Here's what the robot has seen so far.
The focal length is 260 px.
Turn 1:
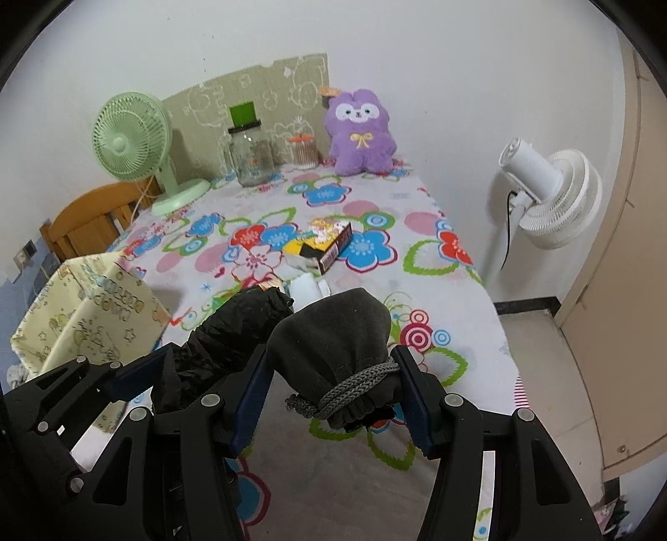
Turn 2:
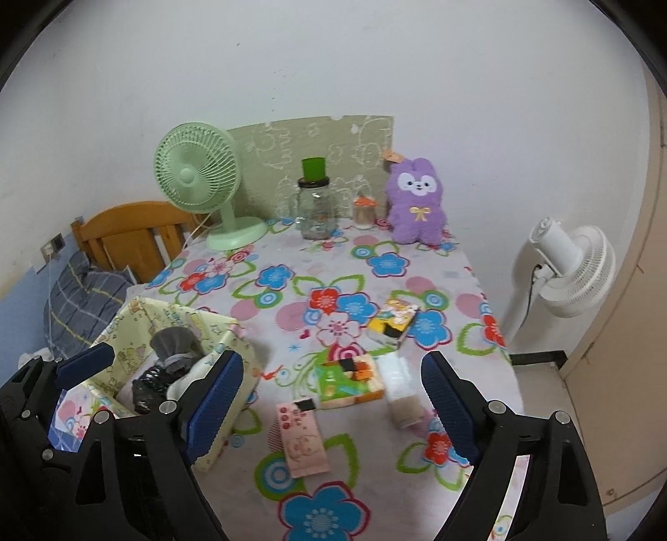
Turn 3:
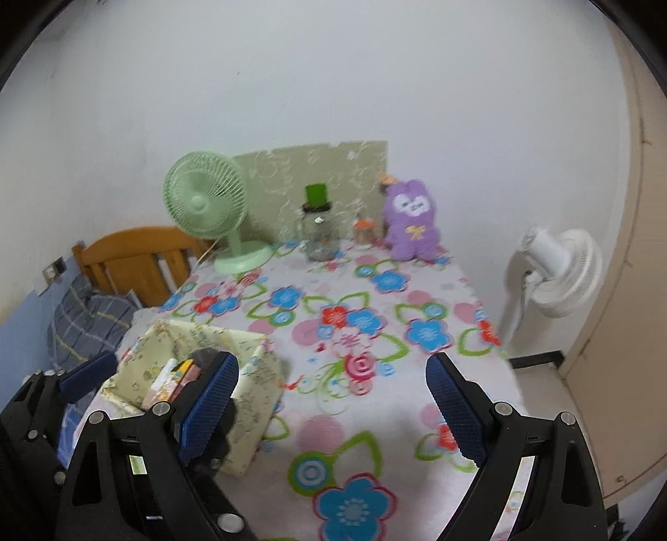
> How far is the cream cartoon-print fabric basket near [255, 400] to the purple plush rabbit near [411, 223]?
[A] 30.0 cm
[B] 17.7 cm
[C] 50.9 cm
C
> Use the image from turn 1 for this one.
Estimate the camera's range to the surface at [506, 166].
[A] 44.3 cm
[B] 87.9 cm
A
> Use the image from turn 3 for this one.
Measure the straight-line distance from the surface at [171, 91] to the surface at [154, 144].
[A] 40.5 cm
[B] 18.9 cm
B
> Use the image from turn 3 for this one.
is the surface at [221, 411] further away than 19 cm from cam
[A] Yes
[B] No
B
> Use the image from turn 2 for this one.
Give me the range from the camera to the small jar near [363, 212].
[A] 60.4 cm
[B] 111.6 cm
A
